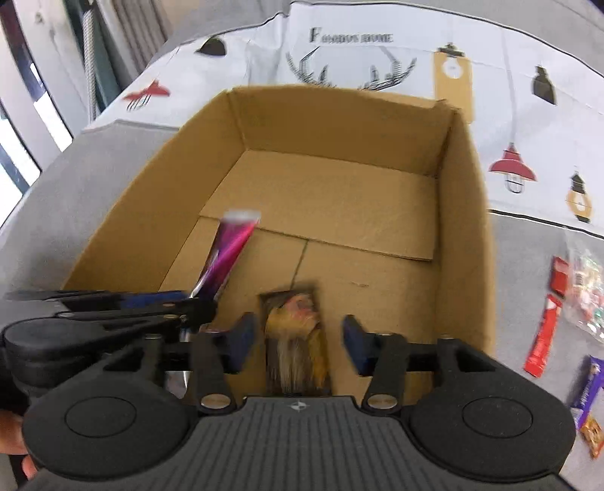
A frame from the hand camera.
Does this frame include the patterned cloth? Yep
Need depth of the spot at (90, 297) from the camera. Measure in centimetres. About 14 centimetres.
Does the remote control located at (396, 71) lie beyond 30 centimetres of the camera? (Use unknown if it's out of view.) unknown
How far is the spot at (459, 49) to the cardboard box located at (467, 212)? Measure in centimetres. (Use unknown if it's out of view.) approx 30 centimetres
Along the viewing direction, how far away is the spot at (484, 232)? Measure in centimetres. Depth: 15 centimetres.
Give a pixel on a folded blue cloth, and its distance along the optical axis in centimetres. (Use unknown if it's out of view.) unknown
